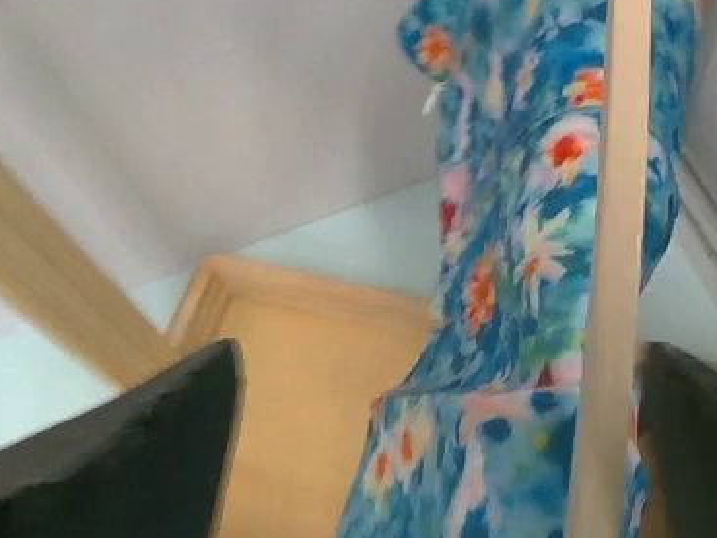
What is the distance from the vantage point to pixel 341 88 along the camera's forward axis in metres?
0.56

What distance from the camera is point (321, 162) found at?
628mm

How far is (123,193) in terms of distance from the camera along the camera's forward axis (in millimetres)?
588

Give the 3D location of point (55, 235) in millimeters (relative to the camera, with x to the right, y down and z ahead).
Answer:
(-161, -18, 427)

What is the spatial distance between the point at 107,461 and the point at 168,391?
0.89 inches

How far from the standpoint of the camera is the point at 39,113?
1.663 feet

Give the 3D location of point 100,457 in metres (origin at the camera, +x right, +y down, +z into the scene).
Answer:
(-0.031, 0.023, 0.095)

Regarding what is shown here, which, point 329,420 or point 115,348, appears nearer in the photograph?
point 115,348

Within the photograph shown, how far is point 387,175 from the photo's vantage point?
66.9 cm

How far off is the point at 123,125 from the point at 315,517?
308 mm

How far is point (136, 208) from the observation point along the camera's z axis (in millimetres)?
607

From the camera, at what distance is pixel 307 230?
0.69m

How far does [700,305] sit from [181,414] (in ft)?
1.80

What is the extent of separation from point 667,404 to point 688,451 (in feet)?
0.04

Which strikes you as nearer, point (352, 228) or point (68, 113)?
point (68, 113)

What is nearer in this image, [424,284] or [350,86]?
[350,86]

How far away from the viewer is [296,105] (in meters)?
0.57
